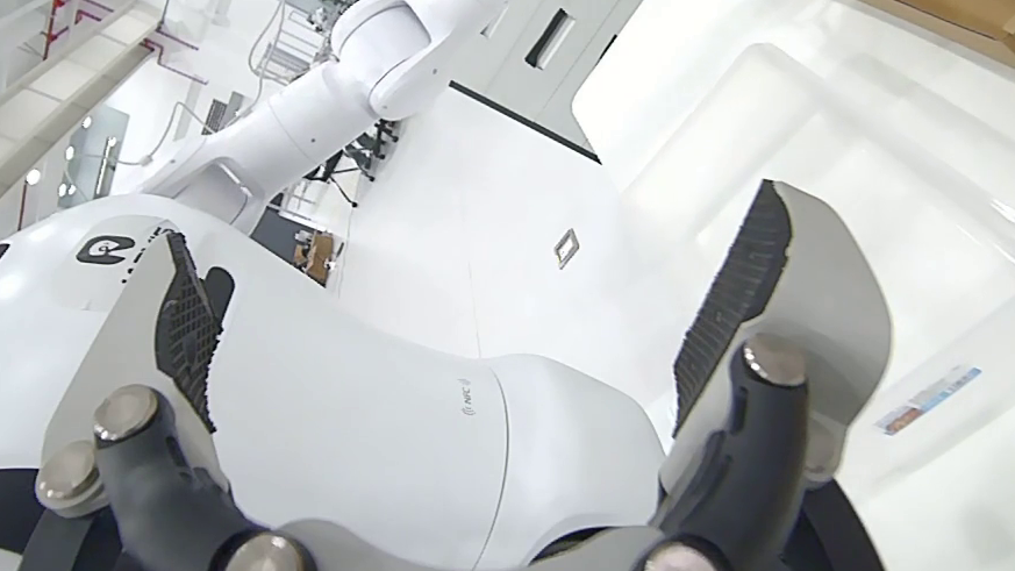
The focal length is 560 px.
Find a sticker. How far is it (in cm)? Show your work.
Position in the image: (940, 391)
Edge pixels: (881, 431), (975, 366)
Size in pixels = √((975 - 881)² + (431 - 366)²) = 114 px
True size ≈ 7.1 cm
Distance = focal length × true size / size in pixels = 560 × 7.1 / 114 = 34.9 cm
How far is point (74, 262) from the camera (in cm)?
36.5
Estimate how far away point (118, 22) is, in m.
5.410
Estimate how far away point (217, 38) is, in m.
5.549
